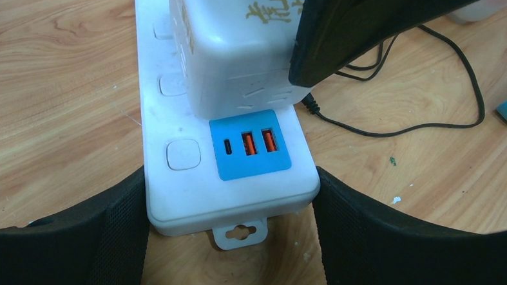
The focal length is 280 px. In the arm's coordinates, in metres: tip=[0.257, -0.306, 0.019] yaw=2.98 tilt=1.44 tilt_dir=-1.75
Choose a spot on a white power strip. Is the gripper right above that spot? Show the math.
White power strip: pixel (231, 199)
Spot straight below the gripper: (237, 171)
Error right in the picture ≈ -0.004 m
Error up in the picture ≈ -0.024 m
Picture right, in the arm's axes = (cos(yaw), sin(yaw)) = (cos(2.98), sin(2.98)) = (-0.987, 0.161)
Picture up, in the arm's axes = (-sin(yaw), cos(yaw)) = (-0.161, -0.987)
Move = error right × picture right + error up × picture up = -0.004 × (-0.987, 0.161) + (-0.024) × (-0.161, -0.987) = (0.008, 0.023) m
Goal = tip + move = (0.257, -0.306) + (0.008, 0.023) = (0.265, -0.283) m
Distance to move = √(0.008² + 0.023²) = 0.024 m
Lined up (within 0.02 m)? 0.024 ≥ 0.02, so no
